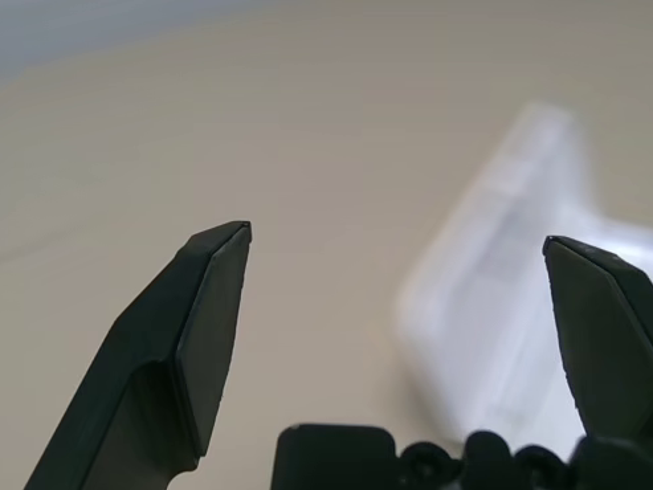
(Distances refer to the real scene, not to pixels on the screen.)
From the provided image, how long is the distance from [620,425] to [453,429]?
17.0cm

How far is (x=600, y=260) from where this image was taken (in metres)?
0.10

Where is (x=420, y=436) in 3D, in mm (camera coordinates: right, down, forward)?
(44, 90, 245)

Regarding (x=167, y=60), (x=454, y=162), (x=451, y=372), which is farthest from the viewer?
(x=167, y=60)

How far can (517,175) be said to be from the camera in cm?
39.2

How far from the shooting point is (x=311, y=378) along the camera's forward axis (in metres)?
0.28

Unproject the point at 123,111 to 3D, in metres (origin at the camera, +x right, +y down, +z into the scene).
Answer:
(-0.245, -0.162, 0.647)

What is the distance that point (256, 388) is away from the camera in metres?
0.29

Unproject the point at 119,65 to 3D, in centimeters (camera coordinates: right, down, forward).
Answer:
(-31.1, -27.2, 80.1)

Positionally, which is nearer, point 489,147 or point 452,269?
point 452,269

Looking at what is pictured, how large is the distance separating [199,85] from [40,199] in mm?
254

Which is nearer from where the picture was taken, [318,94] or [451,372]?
[451,372]

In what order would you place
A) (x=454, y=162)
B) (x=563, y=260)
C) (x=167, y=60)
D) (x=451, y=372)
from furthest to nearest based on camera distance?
(x=167, y=60), (x=454, y=162), (x=451, y=372), (x=563, y=260)

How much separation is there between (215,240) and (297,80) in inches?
21.56

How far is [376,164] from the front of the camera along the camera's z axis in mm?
439

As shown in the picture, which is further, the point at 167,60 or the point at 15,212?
the point at 167,60

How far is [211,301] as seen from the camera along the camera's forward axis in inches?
3.92

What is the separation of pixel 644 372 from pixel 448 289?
238 mm

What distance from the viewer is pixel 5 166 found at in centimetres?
58.1

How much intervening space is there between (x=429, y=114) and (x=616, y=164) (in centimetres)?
17.8

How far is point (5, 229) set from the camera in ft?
1.55

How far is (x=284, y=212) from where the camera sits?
0.41 meters

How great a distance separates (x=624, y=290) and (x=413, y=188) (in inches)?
12.59
